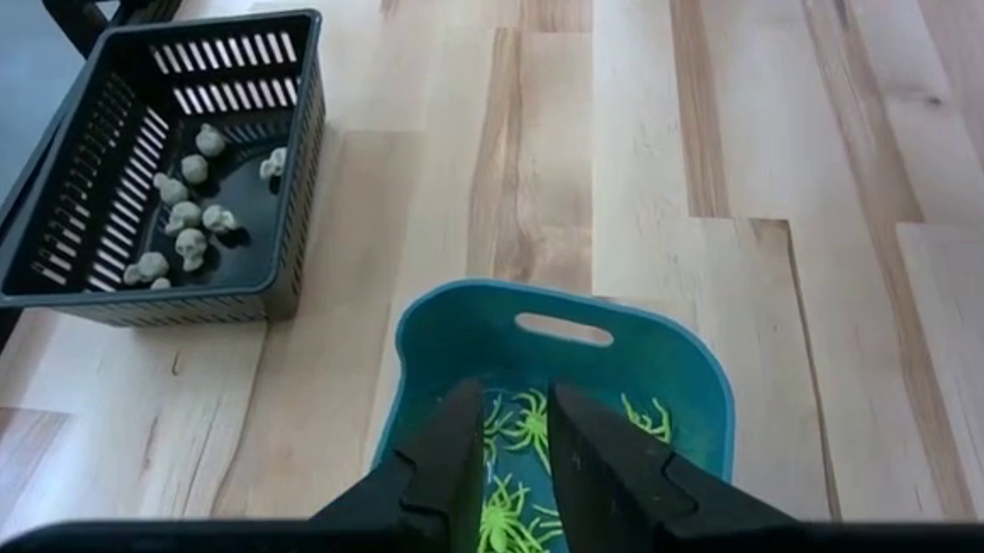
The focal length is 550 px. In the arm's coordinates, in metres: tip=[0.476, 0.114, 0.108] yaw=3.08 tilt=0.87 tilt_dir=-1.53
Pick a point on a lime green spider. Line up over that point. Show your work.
Lime green spider: pixel (504, 533)
Spot straight below the gripper: (528, 502)
Offset right in the image: about -0.008 m
Offset up in the image: about -0.011 m
Image right, in the arm's axes = (cos(yaw), sin(yaw)) = (cos(3.08), sin(3.08)) = (-0.998, 0.062)
Image up, in the arm's axes = (-sin(yaw), cos(yaw)) = (-0.062, -0.998)
Move = offset right * image right + offset up * image up = -0.008 * (-0.998, 0.062) + (-0.011) * (-0.062, -0.998) = (0.009, 0.010) m
Target = tip + move = (0.476, 0.114) + (0.009, 0.010) = (0.485, 0.124) m
Length of the move = sqrt(0.009^2 + 0.010^2) = 0.013 m
Lined up already (within 0.02 m)? 0.013 < 0.02, so yes
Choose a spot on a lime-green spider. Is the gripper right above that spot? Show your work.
Lime-green spider: pixel (526, 433)
Spot straight below the gripper: (528, 502)
Offset right in the image: about 0.002 m
Offset up in the image: about 0.024 m
Image right, in the arm's axes = (cos(yaw), sin(yaw)) = (cos(3.08), sin(3.08)) = (-0.998, 0.062)
Image up, in the arm's axes = (-sin(yaw), cos(yaw)) = (-0.062, -0.998)
Move = offset right * image right + offset up * image up = 0.002 * (-0.998, 0.062) + 0.024 * (-0.062, -0.998) = (-0.003, -0.024) m
Target = tip + move = (0.476, 0.114) + (-0.003, -0.024) = (0.473, 0.090) m
Length of the move = sqrt((-0.003)^2 + (-0.024)^2) = 0.024 m
Lined up (within 0.02 m)? 0.024 >= 0.02, so no
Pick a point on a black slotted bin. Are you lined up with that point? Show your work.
Black slotted bin: pixel (221, 73)
Spot straight below the gripper: (528, 502)
Offset right in the image: about -0.146 m
Offset up in the image: about 0.210 m
Image right, in the arm's axes = (cos(yaw), sin(yaw)) = (cos(3.08), sin(3.08)) = (-0.998, 0.062)
Image up, in the arm's axes = (-sin(yaw), cos(yaw)) = (-0.062, -0.998)
Move = offset right * image right + offset up * image up = -0.146 * (-0.998, 0.062) + 0.210 * (-0.062, -0.998) = (0.133, -0.219) m
Target = tip + move = (0.476, 0.114) + (0.133, -0.219) = (0.609, -0.105) m
Length of the move = sqrt(0.133^2 + (-0.219)^2) = 0.256 m
Lined up (within 0.02 m)? 0.256 >= 0.02, so no
